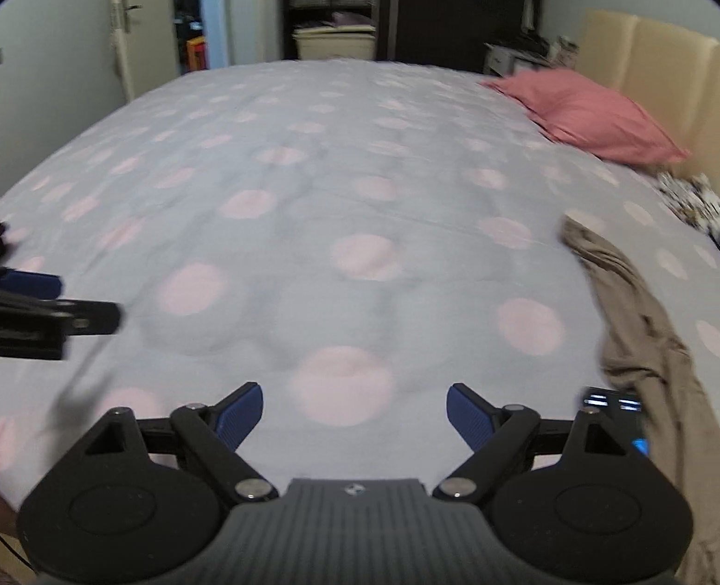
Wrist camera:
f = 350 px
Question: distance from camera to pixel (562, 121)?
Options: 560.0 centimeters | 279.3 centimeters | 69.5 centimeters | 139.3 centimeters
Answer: 69.5 centimeters

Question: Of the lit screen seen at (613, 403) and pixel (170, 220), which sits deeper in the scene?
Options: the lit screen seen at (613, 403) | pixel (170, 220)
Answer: pixel (170, 220)

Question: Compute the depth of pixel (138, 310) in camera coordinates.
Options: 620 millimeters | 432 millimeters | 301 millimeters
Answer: 301 millimeters

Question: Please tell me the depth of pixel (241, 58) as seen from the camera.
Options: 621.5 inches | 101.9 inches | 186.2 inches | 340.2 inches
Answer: 101.9 inches

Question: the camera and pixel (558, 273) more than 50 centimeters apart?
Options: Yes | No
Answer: No

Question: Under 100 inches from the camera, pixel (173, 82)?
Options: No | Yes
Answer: Yes

